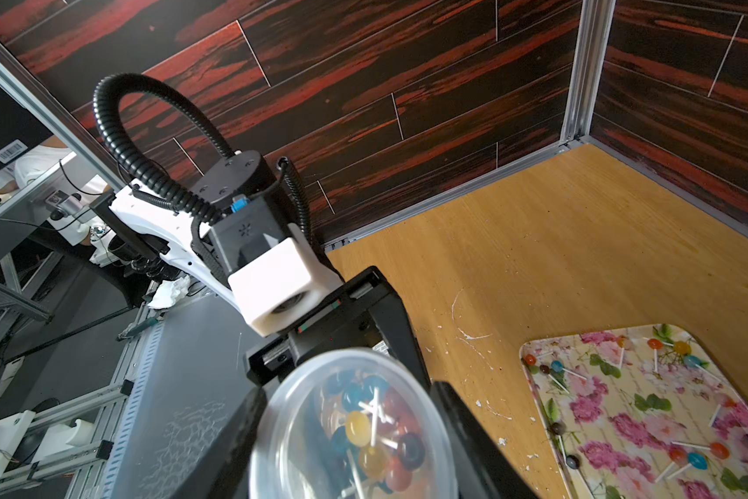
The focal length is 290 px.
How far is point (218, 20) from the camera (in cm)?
49.9
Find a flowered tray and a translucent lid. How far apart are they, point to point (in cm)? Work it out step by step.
Flowered tray: pixel (629, 417), depth ≈ 37.4 cm
Translucent lid: pixel (341, 390), depth ≈ 8.8 cm
Difference across the image ≈ 40.8 cm
Depth difference = 37.4 - 8.8 = 28.6 cm
Total distance = √(difference across the image² + depth difference²) = √(40.8² + 28.6²) = 49.8 cm
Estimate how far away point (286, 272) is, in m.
0.118
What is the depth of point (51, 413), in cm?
74.5
